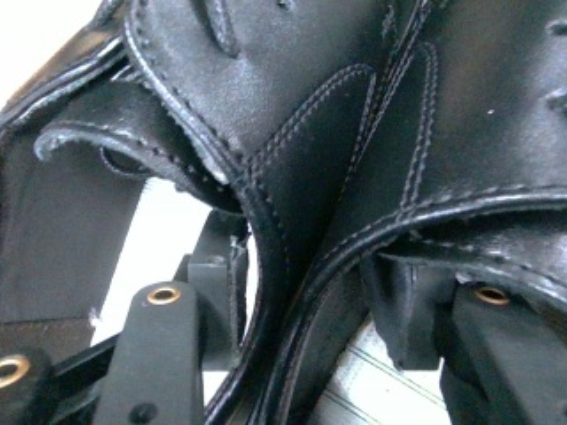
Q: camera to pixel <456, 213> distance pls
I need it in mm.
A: About 64 mm.
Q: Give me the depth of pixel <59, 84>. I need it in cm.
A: Roughly 7.2 cm.
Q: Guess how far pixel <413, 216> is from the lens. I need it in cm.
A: It's about 6.8 cm away.
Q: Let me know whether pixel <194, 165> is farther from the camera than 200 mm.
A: No
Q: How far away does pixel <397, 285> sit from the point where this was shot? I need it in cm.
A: Roughly 8.1 cm from the viewpoint.
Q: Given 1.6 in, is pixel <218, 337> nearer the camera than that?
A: No
